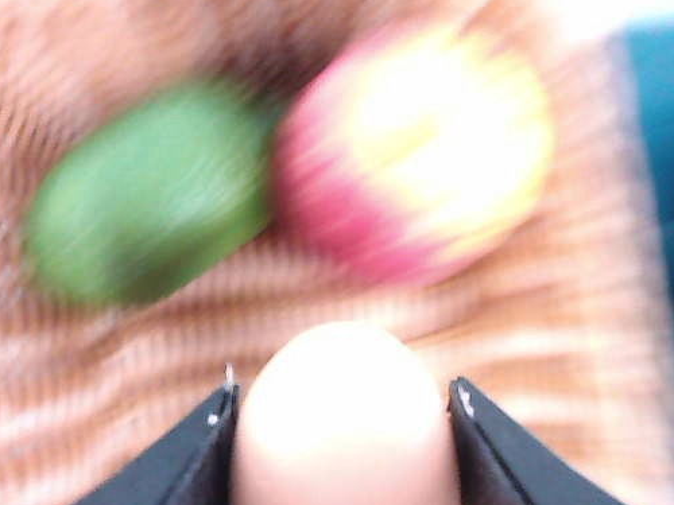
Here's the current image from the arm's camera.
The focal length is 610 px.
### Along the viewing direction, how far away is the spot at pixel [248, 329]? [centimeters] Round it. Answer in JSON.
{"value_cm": 22}

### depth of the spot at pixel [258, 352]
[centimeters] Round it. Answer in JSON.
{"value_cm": 22}

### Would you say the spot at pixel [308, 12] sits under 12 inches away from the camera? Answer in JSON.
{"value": true}

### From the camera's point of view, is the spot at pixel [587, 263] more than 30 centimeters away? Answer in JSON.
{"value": false}

